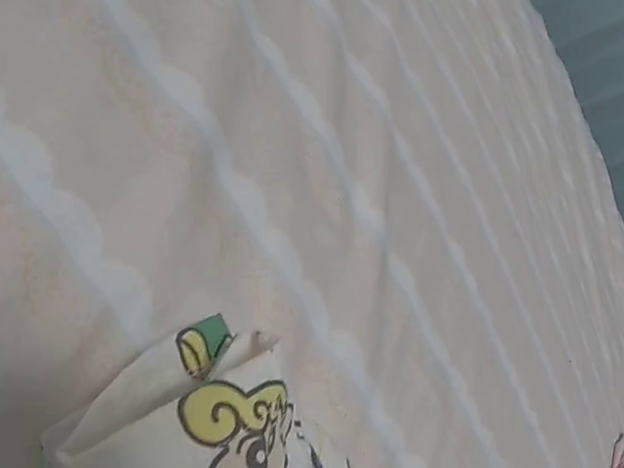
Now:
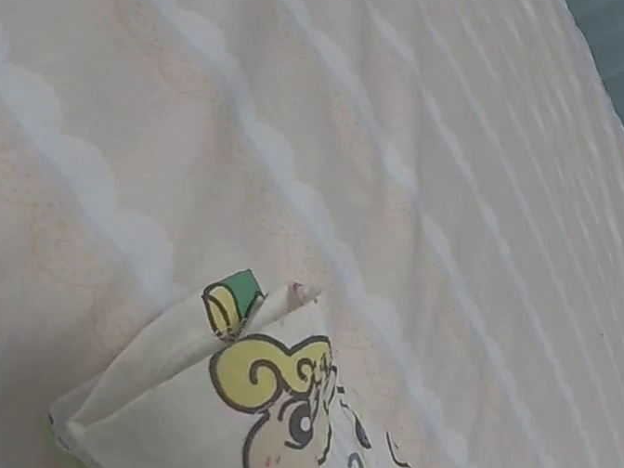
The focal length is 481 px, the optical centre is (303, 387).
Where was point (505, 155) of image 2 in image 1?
[475, 190]
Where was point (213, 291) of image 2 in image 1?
[185, 335]
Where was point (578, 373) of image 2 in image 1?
[544, 399]
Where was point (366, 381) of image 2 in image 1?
[328, 410]
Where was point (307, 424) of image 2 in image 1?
[262, 457]
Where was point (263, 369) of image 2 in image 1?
[223, 409]
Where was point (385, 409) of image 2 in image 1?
[346, 436]
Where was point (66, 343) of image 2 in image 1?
[55, 379]
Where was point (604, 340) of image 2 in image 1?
[572, 365]
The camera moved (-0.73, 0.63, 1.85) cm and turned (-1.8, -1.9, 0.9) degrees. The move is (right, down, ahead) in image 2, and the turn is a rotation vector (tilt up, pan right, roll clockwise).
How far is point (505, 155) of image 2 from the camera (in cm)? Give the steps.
In image 1: (475, 190)
Lens distortion: too large to triangulate
Depth by eye ≈ 34.6 cm
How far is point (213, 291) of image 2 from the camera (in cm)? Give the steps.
In image 1: (185, 335)
Lens distortion: small
Corrected for the turn = (185, 335) rotated by (1.8, 1.9, -0.9) degrees = (200, 322)
Parallax in y = 322 - 291 = 31 px
Pixels from centre = 322 - 387 = -65 px
Depth = (focal length × move down - pixels from centre × move ahead) / parallax = (481 × 0.63 - (-65) × 1.85) / 31 = (303.03 - (-120.25)) / 31 = 423.28 / 31 = 13.7 cm
